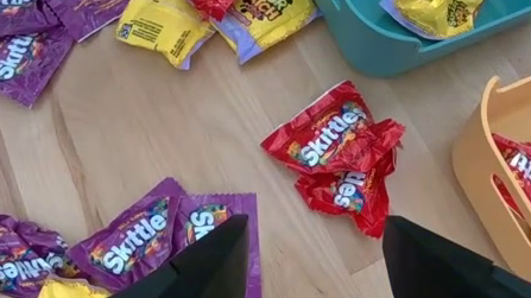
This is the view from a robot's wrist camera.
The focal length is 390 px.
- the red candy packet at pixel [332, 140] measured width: 6.7 centimeters
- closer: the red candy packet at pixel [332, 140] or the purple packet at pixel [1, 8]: the red candy packet
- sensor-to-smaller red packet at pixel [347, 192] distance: 25.6 centimeters
